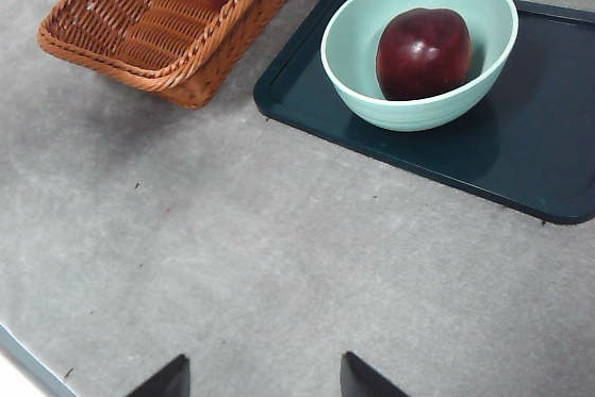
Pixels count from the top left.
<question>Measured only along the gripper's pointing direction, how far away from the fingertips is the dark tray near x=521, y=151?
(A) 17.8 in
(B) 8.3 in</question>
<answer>B</answer>
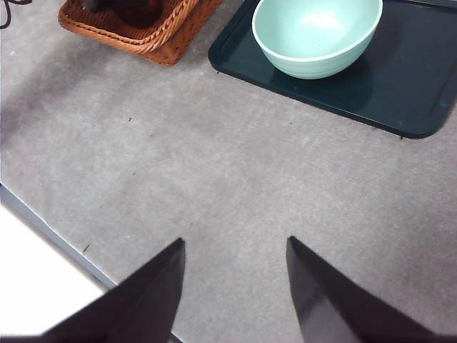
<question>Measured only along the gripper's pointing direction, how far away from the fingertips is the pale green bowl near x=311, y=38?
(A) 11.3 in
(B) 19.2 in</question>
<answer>A</answer>
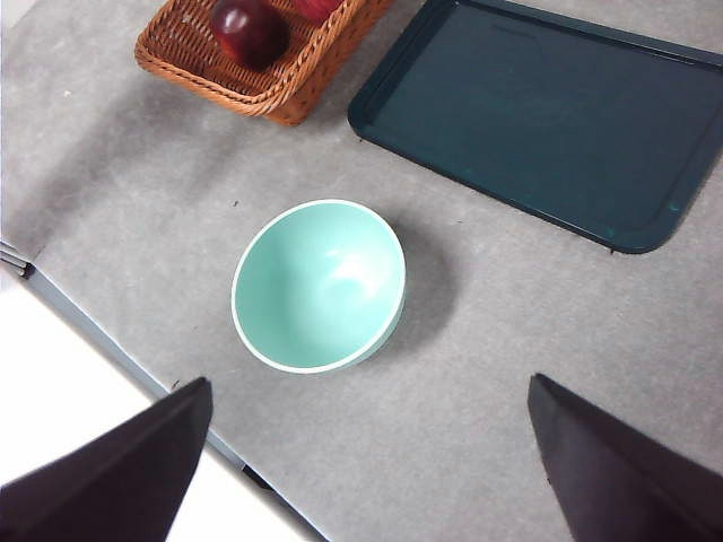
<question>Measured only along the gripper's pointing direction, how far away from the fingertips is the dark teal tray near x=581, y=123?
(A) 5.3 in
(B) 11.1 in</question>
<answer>B</answer>
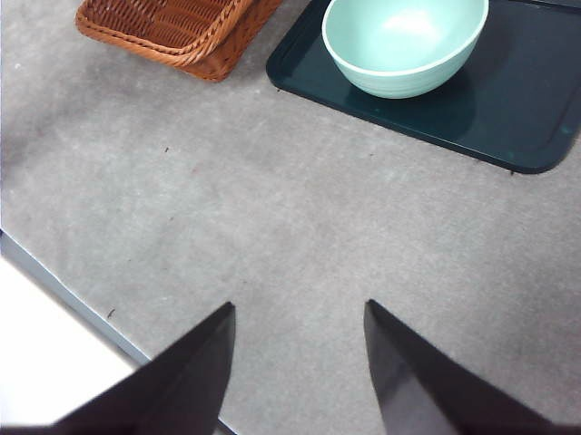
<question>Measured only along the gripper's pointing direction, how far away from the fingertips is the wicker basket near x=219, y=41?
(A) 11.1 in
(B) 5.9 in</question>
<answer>A</answer>
